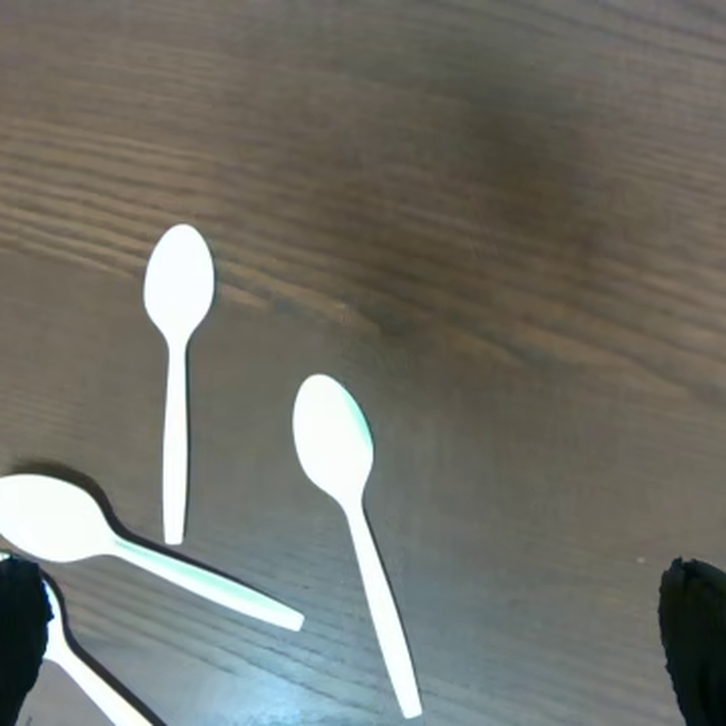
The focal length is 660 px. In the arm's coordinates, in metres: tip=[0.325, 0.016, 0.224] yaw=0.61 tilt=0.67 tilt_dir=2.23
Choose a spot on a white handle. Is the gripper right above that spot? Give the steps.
White handle: at (200, 581)
Going straight down, the gripper lands at: (362, 532)
Offset right in the image ≈ -0.080 m
Offset up in the image ≈ -0.025 m
Image right, in the arm's axes = (cos(yaw), sin(yaw)) = (cos(0.61), sin(0.61)) = (0.820, 0.573)
Image up, in the arm's axes = (-sin(yaw), cos(yaw)) = (-0.573, 0.820)
Move = offset right × image right + offset up × image up = -0.080 × (0.820, 0.573) + (-0.025) × (-0.573, 0.820) = (-0.051, -0.066) m
New position = tip + move = (0.325, 0.016) + (-0.051, -0.066) = (0.274, -0.050) m
Distance to move = √((-0.051)² + (-0.066)²) = 0.083 m
Lined up (within 0.02 m)? 0.083 ≥ 0.02, so no
